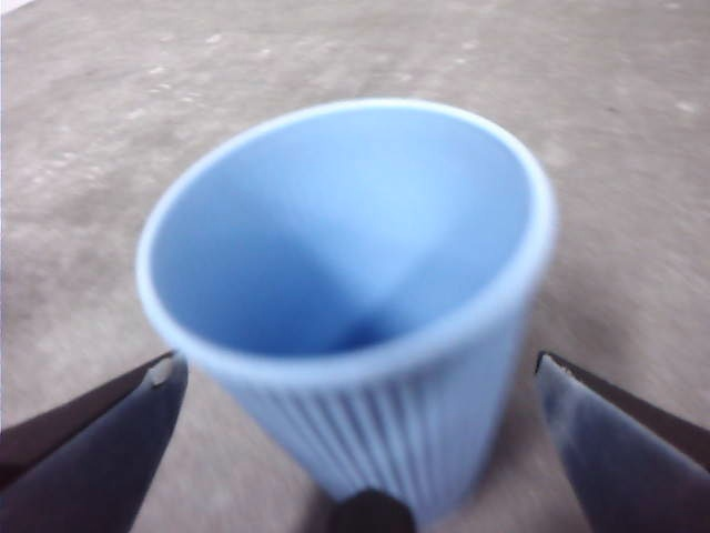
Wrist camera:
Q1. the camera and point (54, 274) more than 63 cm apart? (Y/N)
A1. N.

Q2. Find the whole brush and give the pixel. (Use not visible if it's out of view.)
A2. not visible

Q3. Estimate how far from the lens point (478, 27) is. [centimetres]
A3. 40.9 cm.

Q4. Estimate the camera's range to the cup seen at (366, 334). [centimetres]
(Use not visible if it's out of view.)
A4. 15.7 cm.

